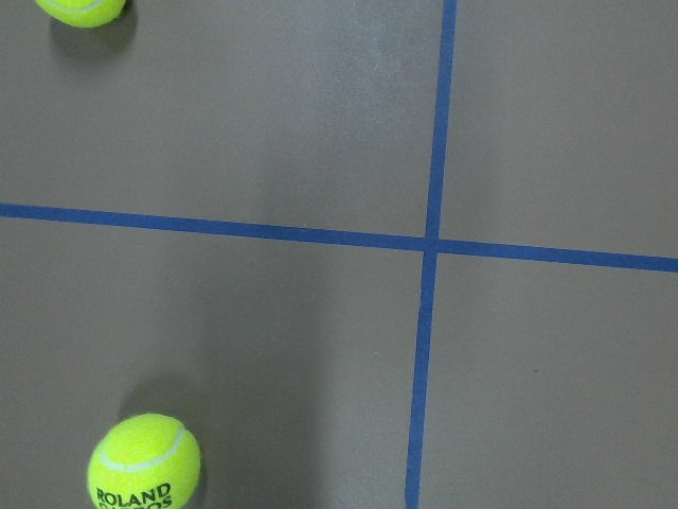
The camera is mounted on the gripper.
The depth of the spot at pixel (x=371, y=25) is 15 inches.
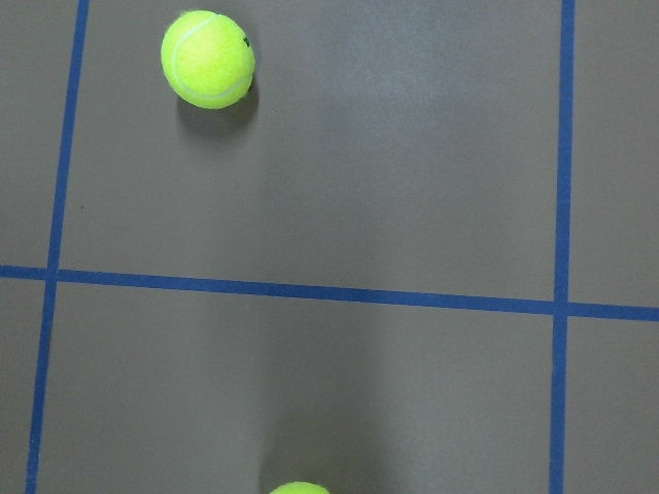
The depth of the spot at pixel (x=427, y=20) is 15 inches.
